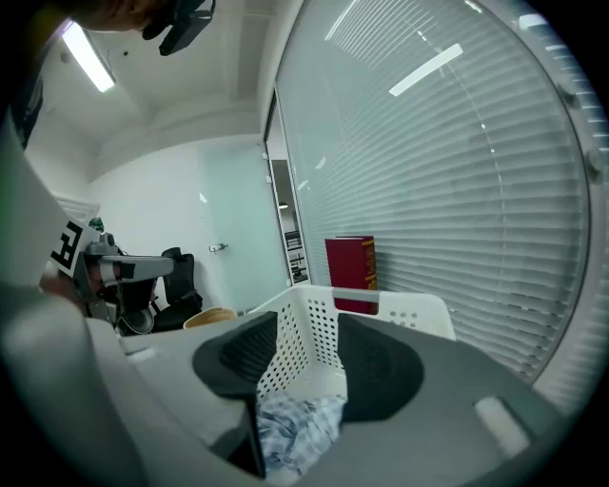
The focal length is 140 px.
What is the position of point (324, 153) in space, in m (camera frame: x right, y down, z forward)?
(0.091, -0.404, 0.580)

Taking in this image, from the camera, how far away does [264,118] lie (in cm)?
148.1

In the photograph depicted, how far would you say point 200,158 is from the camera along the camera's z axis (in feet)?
4.955

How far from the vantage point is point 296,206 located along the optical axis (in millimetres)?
987

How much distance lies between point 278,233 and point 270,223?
17.5 centimetres

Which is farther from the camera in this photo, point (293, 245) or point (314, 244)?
point (293, 245)

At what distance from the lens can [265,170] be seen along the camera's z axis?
182.0 centimetres

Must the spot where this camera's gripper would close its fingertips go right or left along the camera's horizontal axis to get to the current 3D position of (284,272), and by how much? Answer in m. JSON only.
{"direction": "left", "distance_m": 0.284}

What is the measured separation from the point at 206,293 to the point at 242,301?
50.1cm

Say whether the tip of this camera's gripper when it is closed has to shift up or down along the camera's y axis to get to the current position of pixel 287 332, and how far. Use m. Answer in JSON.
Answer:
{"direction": "down", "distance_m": 0.126}

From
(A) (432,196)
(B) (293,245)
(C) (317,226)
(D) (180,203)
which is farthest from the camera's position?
(B) (293,245)

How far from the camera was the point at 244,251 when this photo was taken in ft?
5.846

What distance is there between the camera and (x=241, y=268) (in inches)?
70.00

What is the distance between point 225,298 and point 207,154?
196.8 centimetres

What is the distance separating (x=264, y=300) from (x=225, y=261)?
753mm

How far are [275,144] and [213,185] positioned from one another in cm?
110.2

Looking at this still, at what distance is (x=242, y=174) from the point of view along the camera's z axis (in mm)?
1716

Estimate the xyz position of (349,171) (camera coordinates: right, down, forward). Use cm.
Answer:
(16.3, -26.0, 47.6)

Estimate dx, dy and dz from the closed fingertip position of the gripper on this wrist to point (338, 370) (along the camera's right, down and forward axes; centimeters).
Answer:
(8.5, 24.2, 15.7)

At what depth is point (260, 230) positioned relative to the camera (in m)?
1.842

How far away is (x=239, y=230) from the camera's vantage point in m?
1.750

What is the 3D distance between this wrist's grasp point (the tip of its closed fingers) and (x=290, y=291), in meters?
0.181

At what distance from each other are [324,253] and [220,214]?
1.523 m

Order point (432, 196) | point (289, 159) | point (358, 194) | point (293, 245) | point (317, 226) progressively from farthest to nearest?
1. point (293, 245)
2. point (289, 159)
3. point (317, 226)
4. point (358, 194)
5. point (432, 196)

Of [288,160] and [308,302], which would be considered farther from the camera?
[288,160]

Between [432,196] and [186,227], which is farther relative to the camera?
[186,227]

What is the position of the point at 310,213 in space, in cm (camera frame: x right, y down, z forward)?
(3.6, -18.1, 85.5)
